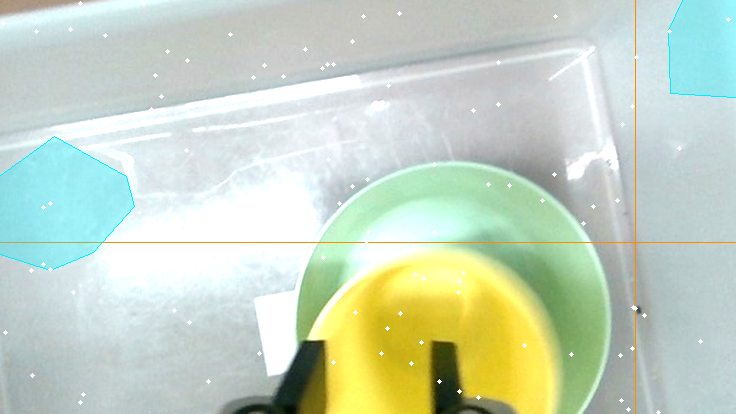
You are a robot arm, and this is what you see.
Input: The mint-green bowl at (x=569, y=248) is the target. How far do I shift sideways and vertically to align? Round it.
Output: right: 7 cm, up: 3 cm
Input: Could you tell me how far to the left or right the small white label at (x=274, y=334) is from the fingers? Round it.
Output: left: 5 cm
